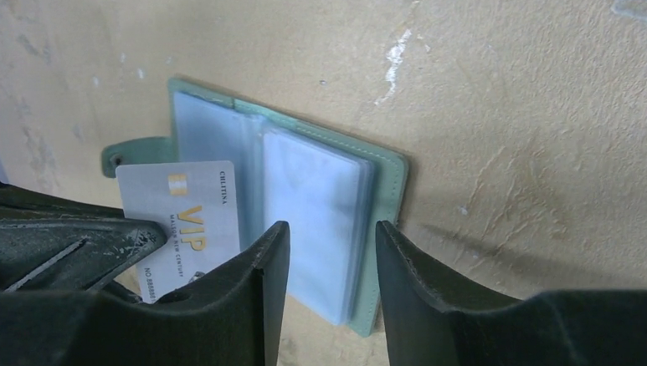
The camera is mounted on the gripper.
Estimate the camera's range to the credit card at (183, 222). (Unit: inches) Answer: It's roughly 7.4 in from the lens.
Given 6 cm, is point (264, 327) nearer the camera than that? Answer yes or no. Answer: no
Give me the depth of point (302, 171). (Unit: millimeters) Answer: About 168 mm from the camera.
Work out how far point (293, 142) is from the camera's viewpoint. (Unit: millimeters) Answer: It's roughly 166 mm from the lens.
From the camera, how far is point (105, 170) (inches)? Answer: It's roughly 8.8 in from the lens.
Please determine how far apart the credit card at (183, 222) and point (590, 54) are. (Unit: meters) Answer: I'd say 0.181 m.
